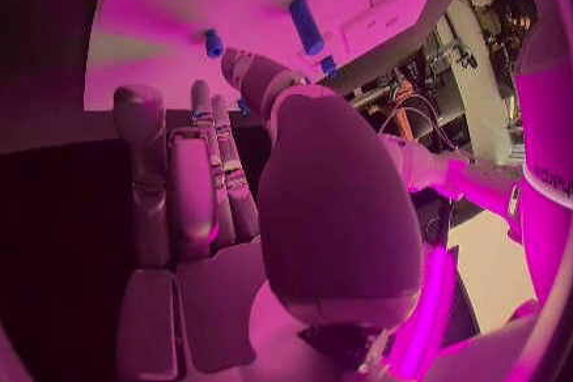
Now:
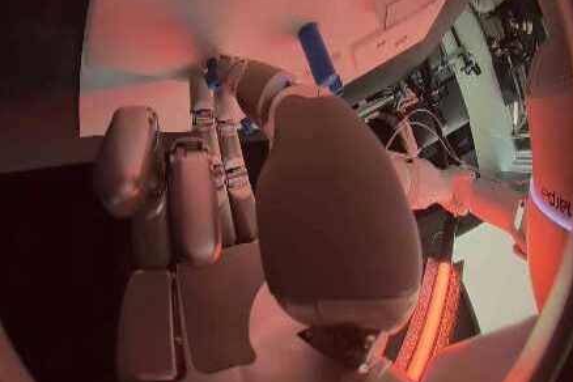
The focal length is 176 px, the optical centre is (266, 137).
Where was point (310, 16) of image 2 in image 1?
out of view
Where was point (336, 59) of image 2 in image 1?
[328, 38]
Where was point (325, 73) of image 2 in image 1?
[313, 40]
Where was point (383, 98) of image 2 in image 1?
[380, 88]
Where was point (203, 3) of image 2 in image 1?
out of view
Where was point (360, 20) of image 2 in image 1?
out of view
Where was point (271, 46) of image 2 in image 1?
[265, 21]
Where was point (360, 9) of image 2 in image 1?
out of view
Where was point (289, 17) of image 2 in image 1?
out of view
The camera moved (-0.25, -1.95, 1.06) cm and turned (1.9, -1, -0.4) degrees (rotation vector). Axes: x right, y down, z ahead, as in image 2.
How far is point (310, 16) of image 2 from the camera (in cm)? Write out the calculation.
Match in image 1: out of view, so can't triangulate
Depth by eye ≈ 12.8 cm
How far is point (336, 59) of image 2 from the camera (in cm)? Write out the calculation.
Match in image 1: (328, 38)
Lens distortion: too large to triangulate
Depth by eye ≈ 21.1 cm
